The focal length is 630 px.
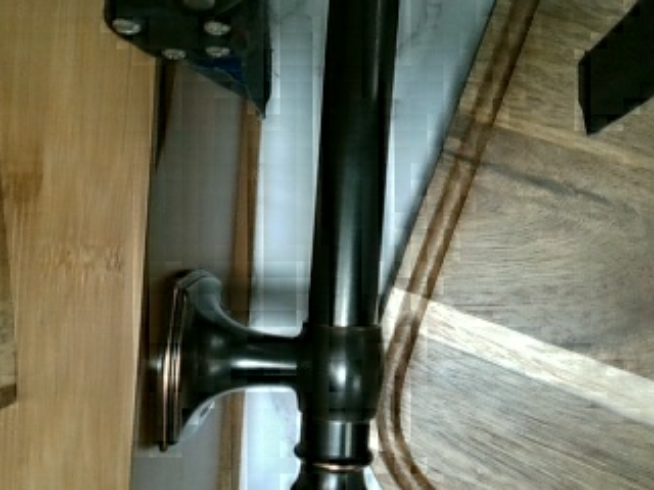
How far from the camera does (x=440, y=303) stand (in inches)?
9.95

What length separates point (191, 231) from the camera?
193 millimetres

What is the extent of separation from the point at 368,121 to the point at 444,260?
8.4 centimetres

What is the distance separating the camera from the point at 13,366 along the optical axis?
0.151 m

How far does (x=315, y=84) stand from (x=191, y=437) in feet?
0.491

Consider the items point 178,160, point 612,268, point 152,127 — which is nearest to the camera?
point 152,127

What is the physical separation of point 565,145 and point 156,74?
6.49 inches

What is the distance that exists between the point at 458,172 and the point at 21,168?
0.530 ft

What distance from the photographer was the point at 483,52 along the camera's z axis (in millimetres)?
249

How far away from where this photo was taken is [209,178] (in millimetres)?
212

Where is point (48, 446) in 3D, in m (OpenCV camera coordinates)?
(-0.068, 0.049, 0.153)

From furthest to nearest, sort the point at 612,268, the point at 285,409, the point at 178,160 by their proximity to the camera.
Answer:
the point at 285,409, the point at 612,268, the point at 178,160

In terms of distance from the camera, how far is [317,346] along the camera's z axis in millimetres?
189

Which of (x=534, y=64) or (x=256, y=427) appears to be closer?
(x=534, y=64)

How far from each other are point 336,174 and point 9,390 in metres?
0.105

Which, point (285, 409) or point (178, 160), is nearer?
point (178, 160)

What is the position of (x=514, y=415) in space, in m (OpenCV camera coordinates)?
(0.073, 0.067, 0.251)

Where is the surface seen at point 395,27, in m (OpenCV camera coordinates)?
(0.021, -0.066, 0.192)

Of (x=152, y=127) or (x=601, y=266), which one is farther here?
(x=601, y=266)

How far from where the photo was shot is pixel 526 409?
9.86 inches

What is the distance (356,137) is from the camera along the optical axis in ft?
0.618

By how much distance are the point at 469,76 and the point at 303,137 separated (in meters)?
0.071

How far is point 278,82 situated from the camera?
0.267 meters
